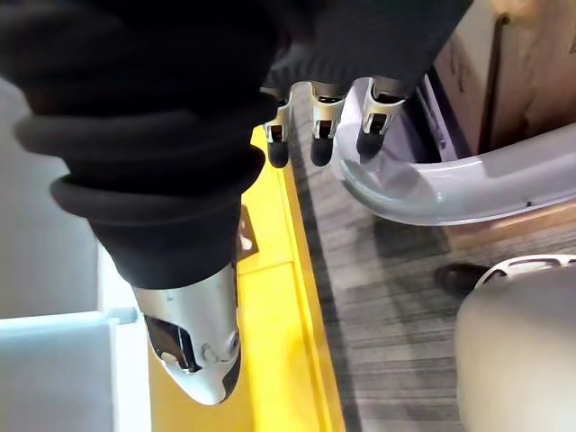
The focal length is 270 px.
Prompt: Tell me the distance between point (557,101) and the cardboard box @ (530,100). Reply in plain English.
Response: Estimated: 1.1 cm.

Prompt: In terms of distance to the camera, which is greater: point (537,247) or point (504,57)? Reply in plain English.
Response: That would be point (537,247).

Prompt: Length of the straight line joining point (200,276) and point (343,245)? Reply in plain English.
Response: Roughly 62.5 cm in a straight line.

Prompt: Which one is deeper in the image, the cardboard box @ (530,100) or point (343,245)? Reply in plain English.
Response: Probably point (343,245).

